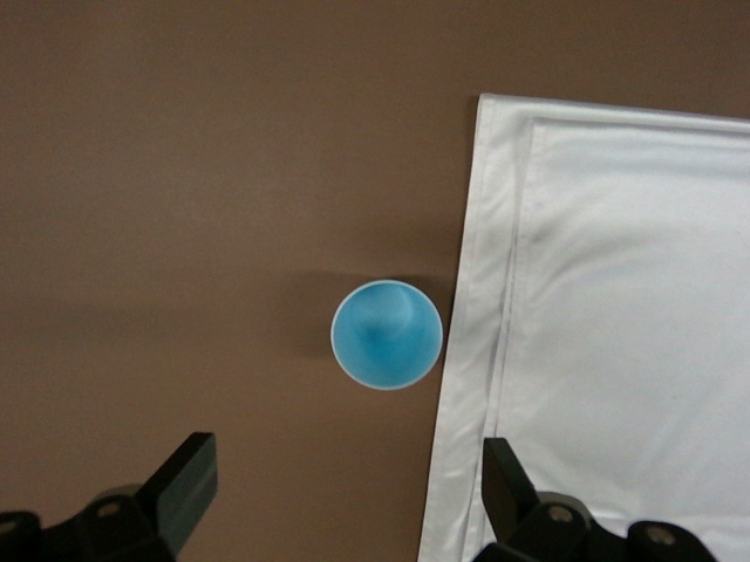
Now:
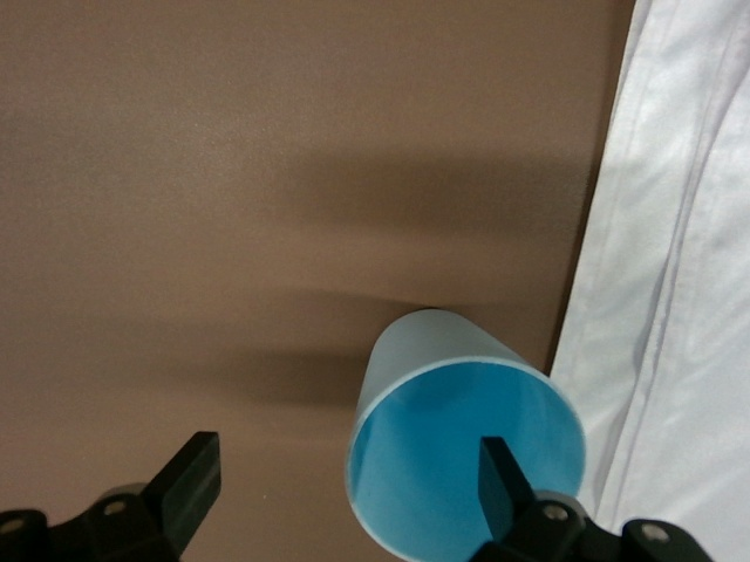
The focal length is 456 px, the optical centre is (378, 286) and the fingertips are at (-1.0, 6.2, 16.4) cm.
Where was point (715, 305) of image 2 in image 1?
[539, 274]
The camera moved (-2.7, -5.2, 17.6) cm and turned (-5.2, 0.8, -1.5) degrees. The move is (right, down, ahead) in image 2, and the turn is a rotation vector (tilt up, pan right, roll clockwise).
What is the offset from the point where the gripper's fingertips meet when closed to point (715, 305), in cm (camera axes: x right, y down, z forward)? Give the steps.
In image 1: (539, 274)
Lens distortion: small
Corrected for the turn = (539, 274) rotated by (5.2, -0.8, 1.5) degrees = (534, 237)
Shift in x = 534 - 715 = -181 px
Pixels from centre = 534 - 378 = 156 px
Depth = (focal length · move right - pixels from centre · move ahead) / shift = (456 · (-2.7) - 156 · 17.6) / (-181) = (-1231.2 - 2745.6) / (-181) = -3976.8 / (-181) = 22.0 cm
Right of the camera ≈ 16.5 cm
Down from the camera ≈ 0.9 cm
Offset = (right, down, depth) - fingertips = (16.5, 0.9, 22.0) - (-1.0, 6.2, 16.4) = (17.5, -5.3, 5.6) cm
Is that point where the fingertips would close? no
